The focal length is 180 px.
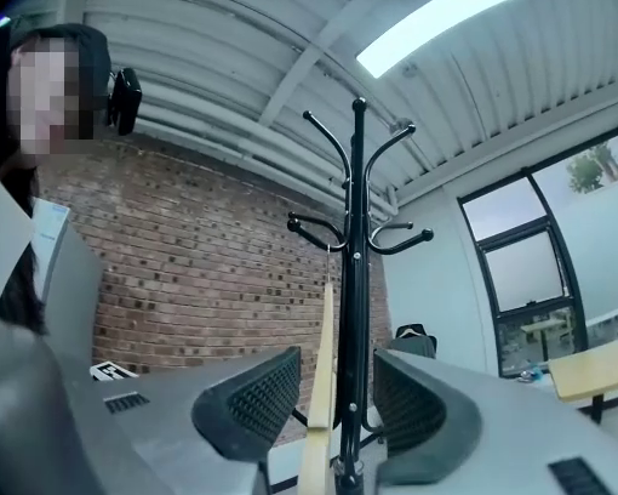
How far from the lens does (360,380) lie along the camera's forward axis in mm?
227

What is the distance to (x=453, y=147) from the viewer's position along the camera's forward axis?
1.49 meters

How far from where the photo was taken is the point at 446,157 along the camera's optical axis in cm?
162.7

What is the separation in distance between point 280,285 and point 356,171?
120.7 cm

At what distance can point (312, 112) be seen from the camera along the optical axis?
137.1 centimetres

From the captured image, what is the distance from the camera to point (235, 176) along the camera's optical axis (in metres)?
1.46

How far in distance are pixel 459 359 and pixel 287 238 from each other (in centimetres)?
203.0

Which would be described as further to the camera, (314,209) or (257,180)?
(314,209)

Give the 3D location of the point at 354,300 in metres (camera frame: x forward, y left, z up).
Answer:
(0.281, -0.072, -0.086)

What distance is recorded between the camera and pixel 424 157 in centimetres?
167.0

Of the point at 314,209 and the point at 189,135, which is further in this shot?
the point at 314,209

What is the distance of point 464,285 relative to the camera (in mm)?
1396

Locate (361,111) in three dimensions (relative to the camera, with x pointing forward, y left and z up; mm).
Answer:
(212, -67, 189)

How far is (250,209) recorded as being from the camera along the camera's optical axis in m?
1.44

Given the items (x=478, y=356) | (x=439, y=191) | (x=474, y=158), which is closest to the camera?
(x=478, y=356)

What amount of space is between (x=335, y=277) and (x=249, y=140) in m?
1.38

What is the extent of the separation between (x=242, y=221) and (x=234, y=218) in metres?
0.07
